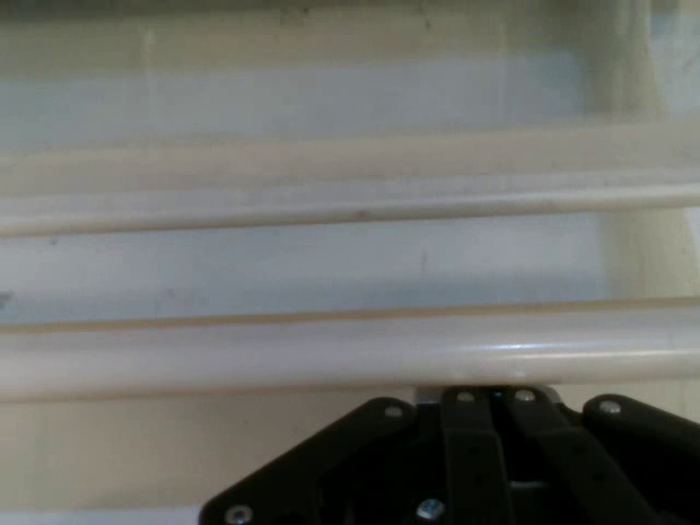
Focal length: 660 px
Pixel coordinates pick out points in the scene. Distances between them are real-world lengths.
**Question:** Point x=171, y=95 from point x=44, y=21, distance?
**Answer:** 9.8 cm

**Question:** Can you tell me which is farther away, point x=85, y=251 or point x=277, y=18?
**Answer:** Point x=277, y=18

**Question:** Report the point-to-point distance between point x=77, y=24 and point x=277, y=18.
**Answer:** 11.3 cm

**Question:** Compute the depth of point x=171, y=95 in camera coordinates.
**Answer:** 34.9 cm

**Question:** Point x=77, y=24 or point x=257, y=491: which one is nearer the camera?
**Answer:** Point x=257, y=491

